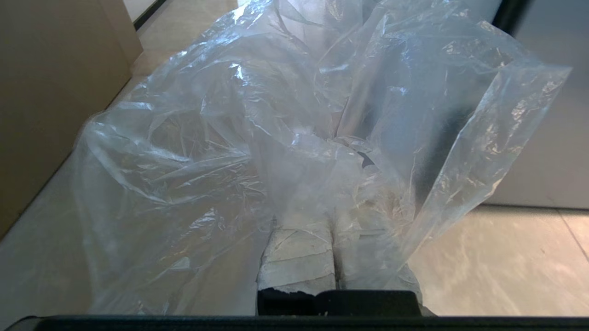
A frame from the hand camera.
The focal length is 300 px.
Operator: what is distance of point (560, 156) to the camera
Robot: About 69.5 centimeters
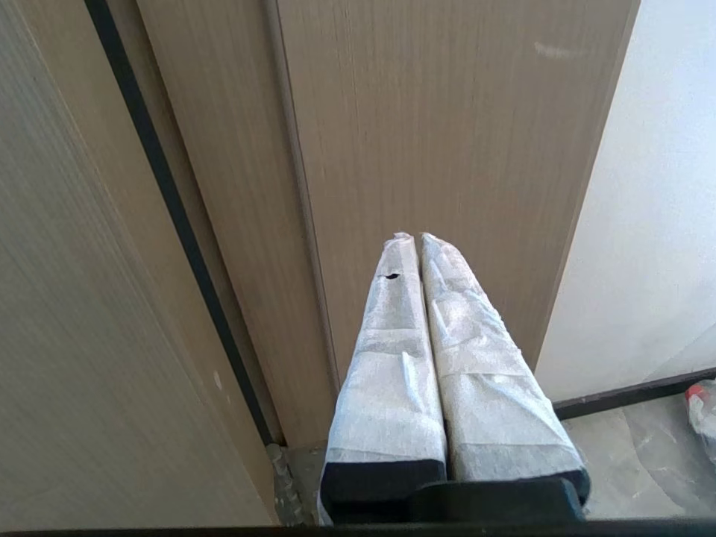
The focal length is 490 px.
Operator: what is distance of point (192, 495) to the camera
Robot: About 41.7 centimeters
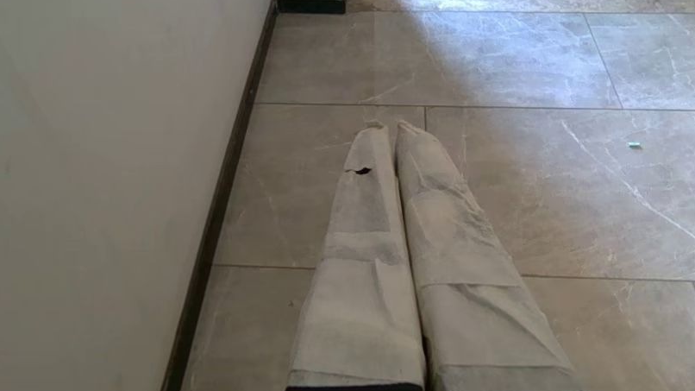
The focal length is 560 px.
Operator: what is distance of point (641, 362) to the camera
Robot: About 78.0 centimeters
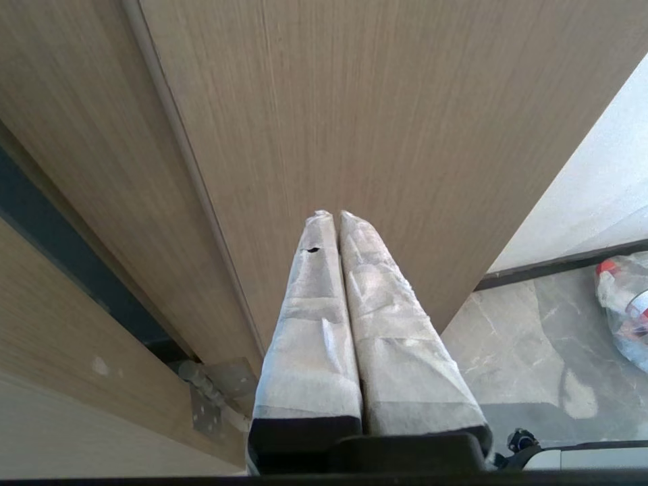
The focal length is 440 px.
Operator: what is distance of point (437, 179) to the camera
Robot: About 23.4 centimeters
